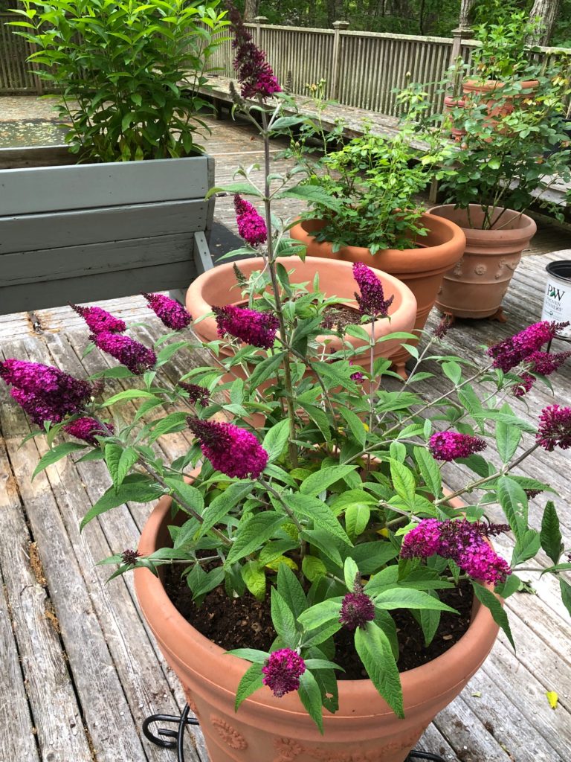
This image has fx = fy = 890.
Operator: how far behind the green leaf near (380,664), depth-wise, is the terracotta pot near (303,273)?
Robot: Estimated 1.21 m.
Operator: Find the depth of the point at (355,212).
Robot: About 2.30 m from the camera.
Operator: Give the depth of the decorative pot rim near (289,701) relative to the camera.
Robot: 0.99 m or so.
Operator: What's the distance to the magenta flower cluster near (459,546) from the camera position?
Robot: About 0.87 m from the camera.
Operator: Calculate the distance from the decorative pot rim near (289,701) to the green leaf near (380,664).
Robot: Somewhere around 0.16 m.
